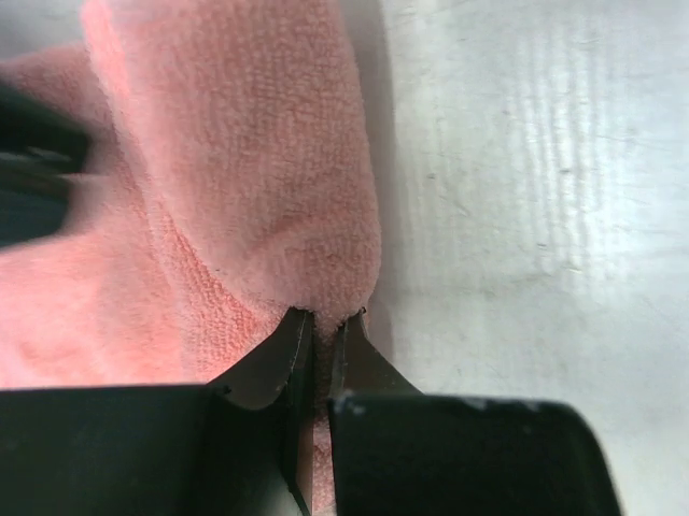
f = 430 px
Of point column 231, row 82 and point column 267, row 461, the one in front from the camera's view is point column 267, row 461.
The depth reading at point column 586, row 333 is 0.151 metres.
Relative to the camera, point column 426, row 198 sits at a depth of 0.147 metres.
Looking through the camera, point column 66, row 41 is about 0.155 metres away.
